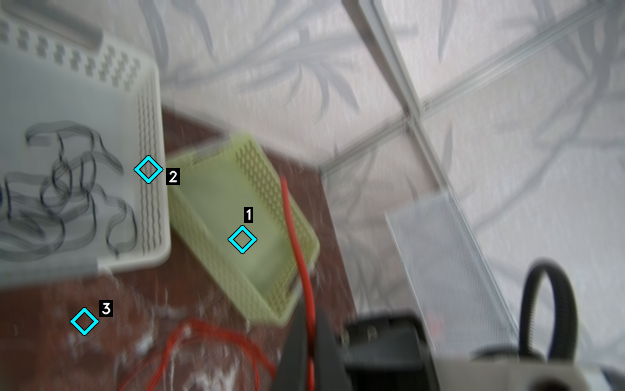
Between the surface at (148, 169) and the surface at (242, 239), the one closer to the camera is the surface at (148, 169).
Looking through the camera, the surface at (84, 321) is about 245 millimetres away.
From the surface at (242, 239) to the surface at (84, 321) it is 237 millimetres.
